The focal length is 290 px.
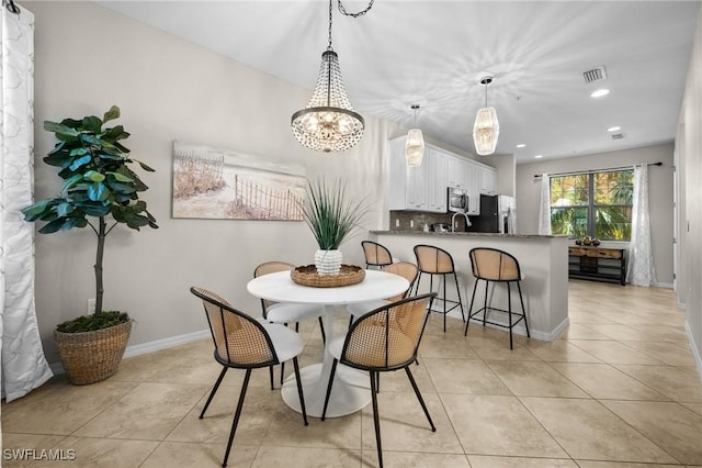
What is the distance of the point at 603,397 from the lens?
1868mm

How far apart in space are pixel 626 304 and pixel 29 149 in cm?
650

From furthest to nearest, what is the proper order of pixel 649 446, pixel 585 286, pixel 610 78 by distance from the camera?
pixel 585 286, pixel 610 78, pixel 649 446

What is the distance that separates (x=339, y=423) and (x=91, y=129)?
245cm

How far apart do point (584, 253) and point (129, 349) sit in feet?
24.5

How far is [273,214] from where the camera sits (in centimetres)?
324

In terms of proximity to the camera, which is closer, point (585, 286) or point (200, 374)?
point (200, 374)

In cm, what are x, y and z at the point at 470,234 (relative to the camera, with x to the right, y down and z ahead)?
(132, 1, 326)

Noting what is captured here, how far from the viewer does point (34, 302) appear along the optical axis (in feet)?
6.33

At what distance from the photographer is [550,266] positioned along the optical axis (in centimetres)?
274

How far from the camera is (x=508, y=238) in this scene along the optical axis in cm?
302

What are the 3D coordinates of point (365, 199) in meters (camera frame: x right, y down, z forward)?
(0.22, -0.52, 4.38)

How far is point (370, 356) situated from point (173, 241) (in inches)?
83.6

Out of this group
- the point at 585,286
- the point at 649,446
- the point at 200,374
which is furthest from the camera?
the point at 585,286

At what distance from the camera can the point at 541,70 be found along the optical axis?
3033mm

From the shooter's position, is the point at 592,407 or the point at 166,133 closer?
the point at 592,407

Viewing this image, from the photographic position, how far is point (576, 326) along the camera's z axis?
3.16 m

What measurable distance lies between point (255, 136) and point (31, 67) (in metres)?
1.61

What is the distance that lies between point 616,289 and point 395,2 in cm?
590

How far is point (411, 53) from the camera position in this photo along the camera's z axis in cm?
278

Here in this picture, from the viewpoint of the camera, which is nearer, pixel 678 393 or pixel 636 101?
pixel 678 393

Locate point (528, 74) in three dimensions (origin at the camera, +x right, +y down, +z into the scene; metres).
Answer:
(1.87, -1.69, 3.10)

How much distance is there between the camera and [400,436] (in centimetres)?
151
